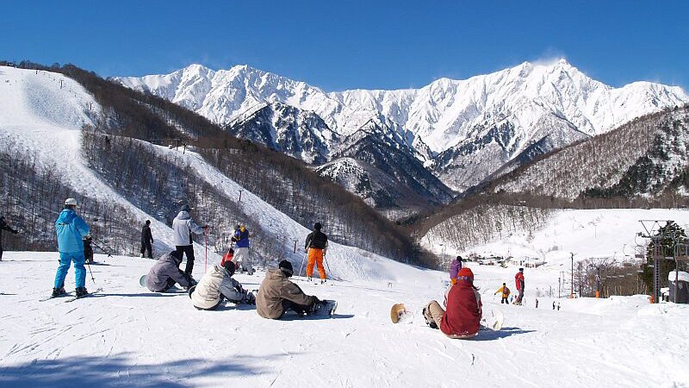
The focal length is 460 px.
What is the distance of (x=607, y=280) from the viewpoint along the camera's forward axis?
7075cm

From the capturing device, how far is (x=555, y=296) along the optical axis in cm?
7275

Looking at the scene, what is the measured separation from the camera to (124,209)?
45844mm

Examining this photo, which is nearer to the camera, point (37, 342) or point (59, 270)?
point (37, 342)

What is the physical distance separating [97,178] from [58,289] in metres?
46.7

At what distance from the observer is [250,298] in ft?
33.8

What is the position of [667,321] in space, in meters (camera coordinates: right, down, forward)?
(6.17, 2.43, 8.82)

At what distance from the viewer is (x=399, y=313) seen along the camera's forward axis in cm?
930

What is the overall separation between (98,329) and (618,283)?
251 feet

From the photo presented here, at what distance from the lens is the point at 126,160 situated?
61.3 metres

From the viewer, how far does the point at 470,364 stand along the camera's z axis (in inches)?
274

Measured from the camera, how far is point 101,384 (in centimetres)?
563

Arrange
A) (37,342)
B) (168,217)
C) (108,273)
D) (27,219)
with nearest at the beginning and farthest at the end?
(37,342), (108,273), (27,219), (168,217)

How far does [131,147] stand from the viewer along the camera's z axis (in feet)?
214

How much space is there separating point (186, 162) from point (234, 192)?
974 cm

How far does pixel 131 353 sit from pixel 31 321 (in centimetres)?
297

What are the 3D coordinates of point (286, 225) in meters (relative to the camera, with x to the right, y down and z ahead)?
(-8.20, 4.43, 65.06)

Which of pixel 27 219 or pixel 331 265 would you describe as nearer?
pixel 27 219

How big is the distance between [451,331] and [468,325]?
0.30 m

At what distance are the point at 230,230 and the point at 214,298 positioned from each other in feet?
157

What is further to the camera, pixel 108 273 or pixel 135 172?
pixel 135 172

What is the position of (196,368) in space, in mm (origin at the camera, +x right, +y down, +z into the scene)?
(-2010, 2373, 6277)

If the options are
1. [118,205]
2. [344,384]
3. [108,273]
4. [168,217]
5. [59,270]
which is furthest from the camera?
[168,217]
